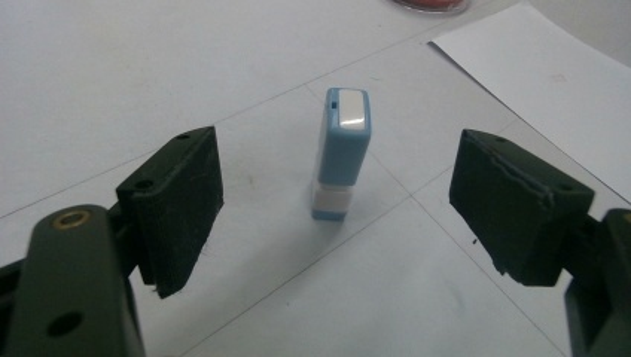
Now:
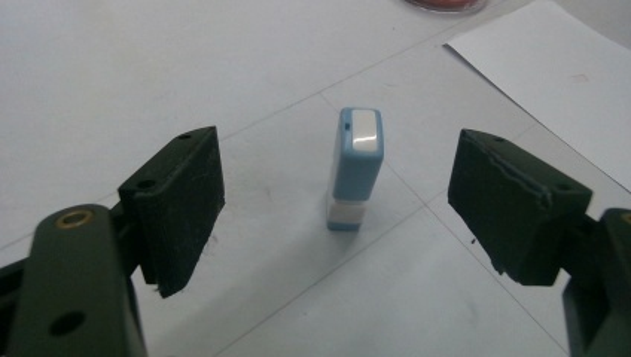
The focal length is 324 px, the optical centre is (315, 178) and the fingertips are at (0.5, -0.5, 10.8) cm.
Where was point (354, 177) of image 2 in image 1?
[341, 159]
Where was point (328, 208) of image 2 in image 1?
[313, 197]
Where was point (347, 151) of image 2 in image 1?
[334, 129]
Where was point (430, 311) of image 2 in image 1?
[417, 301]
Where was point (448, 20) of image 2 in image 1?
[433, 19]
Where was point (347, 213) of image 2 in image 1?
[333, 199]
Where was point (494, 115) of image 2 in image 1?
[478, 110]
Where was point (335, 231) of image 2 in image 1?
[320, 220]
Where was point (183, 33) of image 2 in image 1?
[166, 22]
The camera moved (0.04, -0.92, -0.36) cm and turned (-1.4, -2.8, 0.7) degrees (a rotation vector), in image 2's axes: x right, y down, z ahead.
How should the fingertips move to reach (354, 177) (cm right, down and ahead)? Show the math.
Same point in image 1: (341, 159)
Lens distortion: small
Without the rotation = (341, 159) rotated by (1.4, 2.8, -0.7) degrees = (357, 151)
Shift in y = 151 - 177 = -26 px
Pixels from centre = 151 - 178 = -27 px
Depth = (focal length * move down - pixels from centre * move ahead) / shift = (324 * (-0.92) - (-27) * (-0.36)) / (-26) = (-298.08 - 9.72) / (-26) = -307.8 / (-26) = 11.8 cm
Right of the camera = (x - centre x) * depth / focal length = (354 - 315) * 11.8 / 324 = 1.4 cm
Down from the camera = (y - centre y) * depth / focal length = (177 - 178) * 11.8 / 324 = 0.0 cm
From the fingertips = (right, down, depth) - fingertips = (1.4, 0.0, 11.8) - (0.5, -0.5, 10.8) = (0.9, 0.5, 1.0) cm
Between the fingers? maybe
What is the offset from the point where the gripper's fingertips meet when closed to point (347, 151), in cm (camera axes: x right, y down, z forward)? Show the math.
Same point in image 1: (334, 129)
Lens distortion: small
Without the rotation = (334, 129) rotated by (1.4, 2.8, -0.7) degrees = (349, 120)
Shift in y = 120 - 151 = -31 px
Pixels from centre = 120 - 178 = -58 px
Depth = (focal length * move down - pixels from centre * move ahead) / shift = (324 * (-0.92) - (-58) * (-0.36)) / (-31) = (-298.08 - 20.88) / (-31) = -318.96 / (-31) = 10.3 cm
Right of the camera = (x - centre x) * depth / focal length = (347 - 315) * 10.3 / 324 = 1.0 cm
Down from the camera = (y - centre y) * depth / focal length = (151 - 178) * 10.3 / 324 = -0.9 cm
From the fingertips = (right, down, depth) - fingertips = (1.0, -0.9, 10.3) - (0.5, -0.5, 10.8) = (0.5, -0.4, -0.5) cm
Between the fingers? yes
